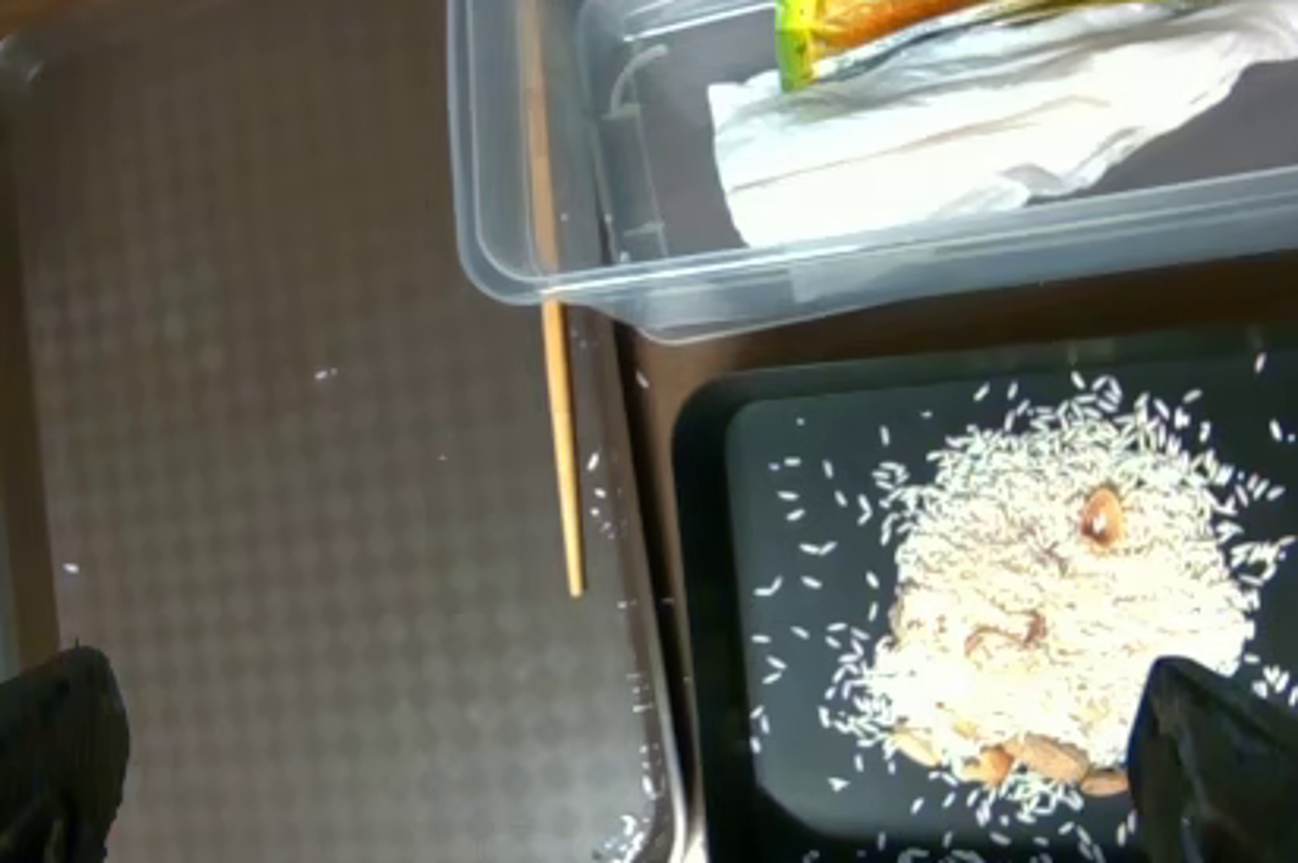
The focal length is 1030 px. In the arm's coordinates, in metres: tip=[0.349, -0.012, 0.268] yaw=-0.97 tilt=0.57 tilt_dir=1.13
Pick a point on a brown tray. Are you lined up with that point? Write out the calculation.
Brown tray: at (269, 388)
Where the gripper would land: (857, 517)
Offset right in the picture ~ -0.242 m
Offset up in the picture ~ 0.045 m
Picture right, in the arm's axes = (cos(yaw), sin(yaw)) = (cos(-0.97), sin(-0.97)) = (0.565, -0.825)
Picture up, in the arm's axes = (-sin(yaw), cos(yaw)) = (0.825, 0.565)
Move = offset right * picture right + offset up * picture up = -0.242 * (0.565, -0.825) + 0.045 * (0.825, 0.565) = (-0.100, 0.225) m
Goal = tip + move = (0.349, -0.012) + (-0.100, 0.225) = (0.249, 0.213) m
Length of the move = sqrt((-0.100)**2 + 0.225**2) = 0.246 m
Lined up (within 0.02 m)? 0.246 >= 0.02, so no
